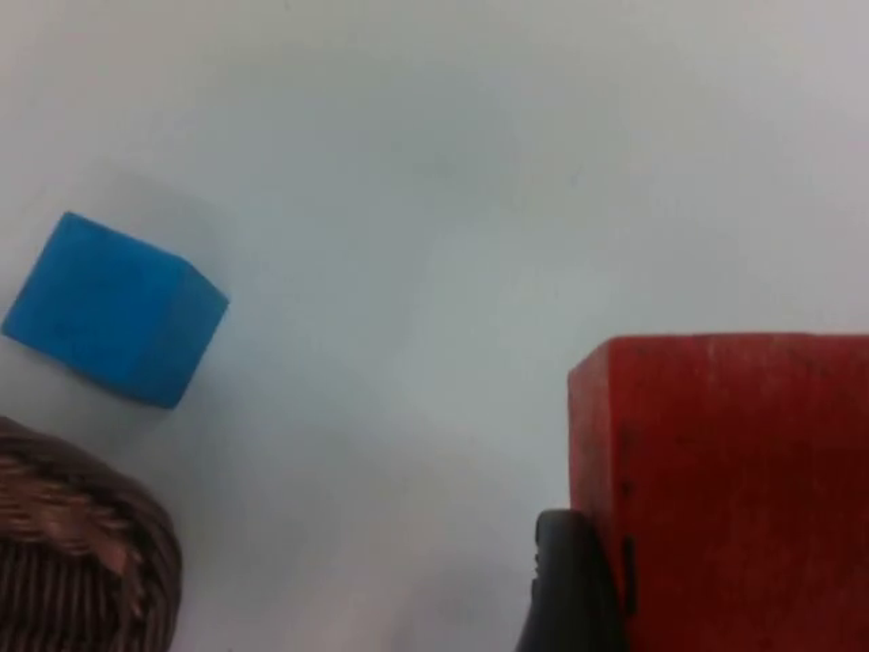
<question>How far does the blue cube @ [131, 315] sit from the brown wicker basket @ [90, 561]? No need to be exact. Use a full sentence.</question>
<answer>The vector from the brown wicker basket @ [90, 561] to the blue cube @ [131, 315] has a length of 89 mm.</answer>
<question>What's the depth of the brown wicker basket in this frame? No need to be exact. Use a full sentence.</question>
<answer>The z-distance from the camera to the brown wicker basket is 293 mm.</answer>
